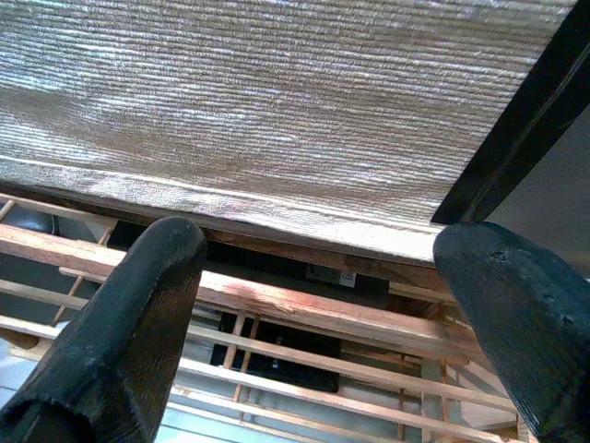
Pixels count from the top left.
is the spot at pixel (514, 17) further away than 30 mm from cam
yes
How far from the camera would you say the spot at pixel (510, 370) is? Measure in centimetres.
Maybe 7.4 cm.
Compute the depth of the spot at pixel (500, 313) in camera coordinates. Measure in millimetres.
The spot at pixel (500, 313) sits about 75 mm away.
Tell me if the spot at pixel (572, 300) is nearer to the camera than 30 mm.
no
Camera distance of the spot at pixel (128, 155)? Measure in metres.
I'd say 0.124 m.
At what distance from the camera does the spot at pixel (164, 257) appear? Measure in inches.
3.0 in or so.
